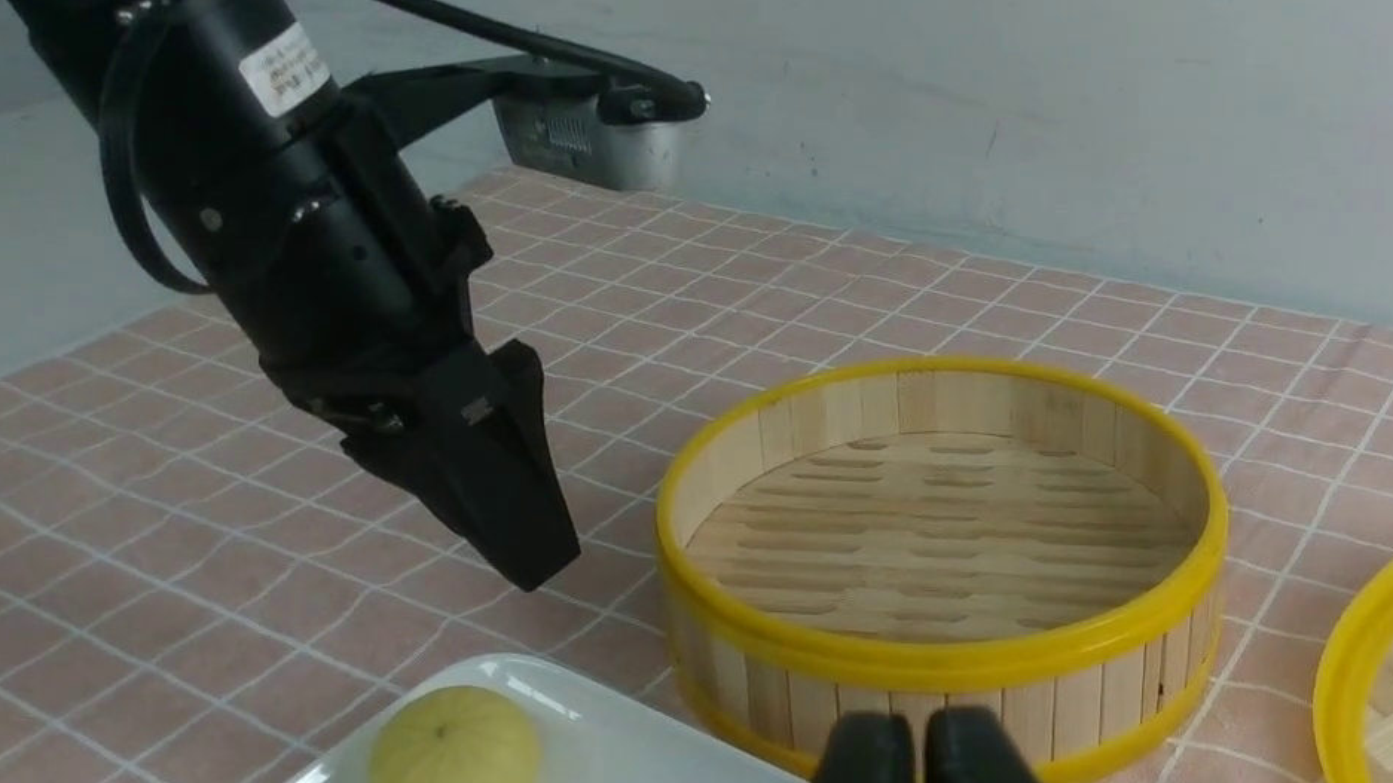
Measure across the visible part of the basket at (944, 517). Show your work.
Physical size: about 20.2 cm
Edge pixels: (659, 555), (1213, 585)
Apparent size = sqrt((1213 - 659)^2 + (585 - 555)^2) = 555 px
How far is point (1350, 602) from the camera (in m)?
0.566
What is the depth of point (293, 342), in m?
0.359
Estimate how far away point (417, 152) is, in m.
1.094
